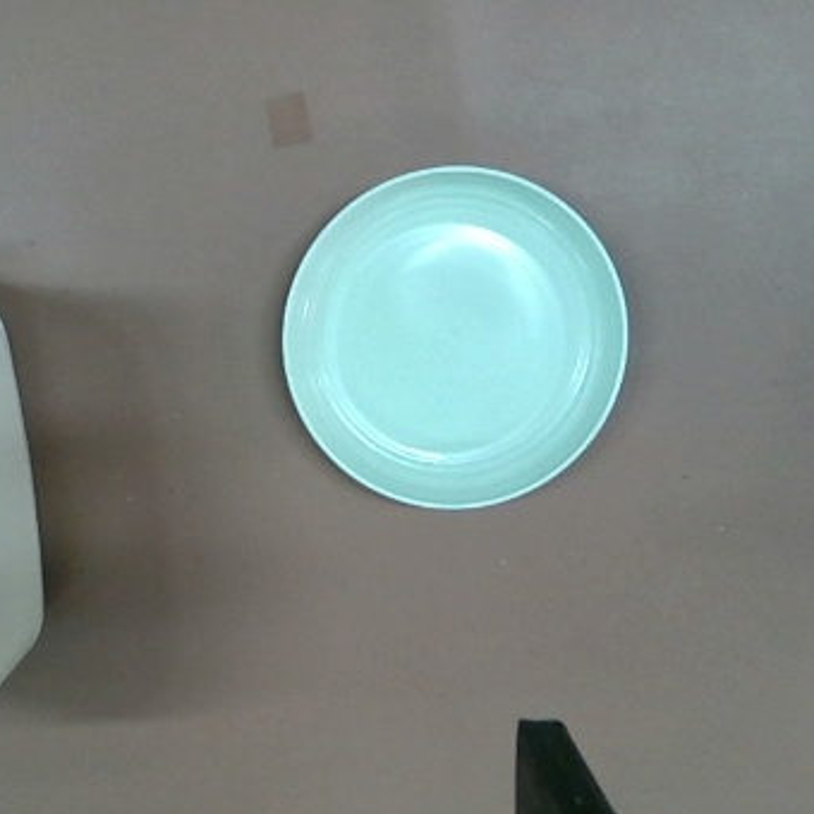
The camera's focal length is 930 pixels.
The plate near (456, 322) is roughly 0.199 m across.
